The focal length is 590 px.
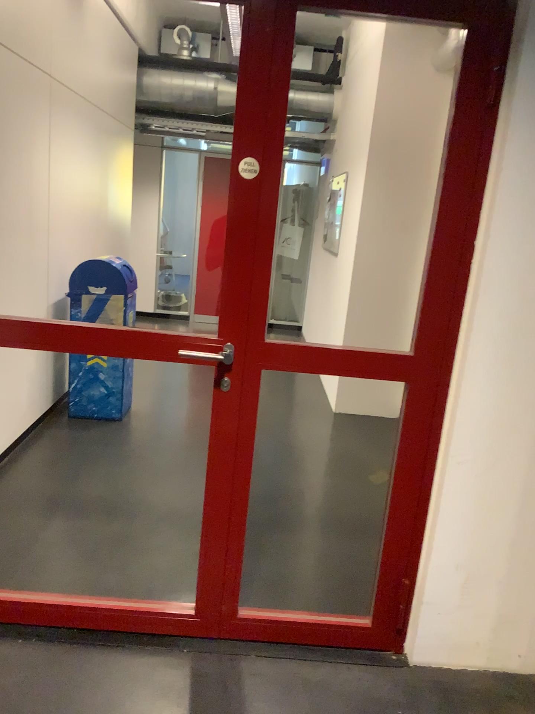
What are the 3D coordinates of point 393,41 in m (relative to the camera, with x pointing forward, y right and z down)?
(4.28, 0.89, -2.25)

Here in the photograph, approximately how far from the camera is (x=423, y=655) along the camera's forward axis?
2.10 meters

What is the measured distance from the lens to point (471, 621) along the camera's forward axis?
2.08 meters

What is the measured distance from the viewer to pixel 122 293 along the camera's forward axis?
13.1 feet

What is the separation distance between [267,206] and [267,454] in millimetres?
2312

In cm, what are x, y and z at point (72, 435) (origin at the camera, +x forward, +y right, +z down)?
(379, -125, 51)

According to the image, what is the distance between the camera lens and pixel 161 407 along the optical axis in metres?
4.38

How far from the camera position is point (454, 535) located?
6.56 feet

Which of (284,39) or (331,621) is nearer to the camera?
(284,39)

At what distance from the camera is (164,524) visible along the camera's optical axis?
9.35 feet

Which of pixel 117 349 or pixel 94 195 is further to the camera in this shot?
pixel 94 195

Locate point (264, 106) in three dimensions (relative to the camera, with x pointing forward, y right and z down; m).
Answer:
(1.70, -0.01, -0.71)

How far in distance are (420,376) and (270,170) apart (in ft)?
2.61

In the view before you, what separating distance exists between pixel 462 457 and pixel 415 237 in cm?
291

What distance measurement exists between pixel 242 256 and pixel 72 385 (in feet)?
9.01

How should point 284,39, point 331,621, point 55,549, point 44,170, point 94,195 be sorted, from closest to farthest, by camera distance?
point 284,39 < point 331,621 < point 55,549 < point 44,170 < point 94,195

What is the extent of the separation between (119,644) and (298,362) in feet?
3.79

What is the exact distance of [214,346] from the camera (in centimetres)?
190

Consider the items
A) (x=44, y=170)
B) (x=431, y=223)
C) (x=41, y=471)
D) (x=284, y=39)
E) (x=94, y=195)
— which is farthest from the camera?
(x=94, y=195)

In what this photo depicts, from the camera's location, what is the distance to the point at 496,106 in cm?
172

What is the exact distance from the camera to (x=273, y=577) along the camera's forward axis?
250 centimetres

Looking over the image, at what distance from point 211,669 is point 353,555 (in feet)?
3.13
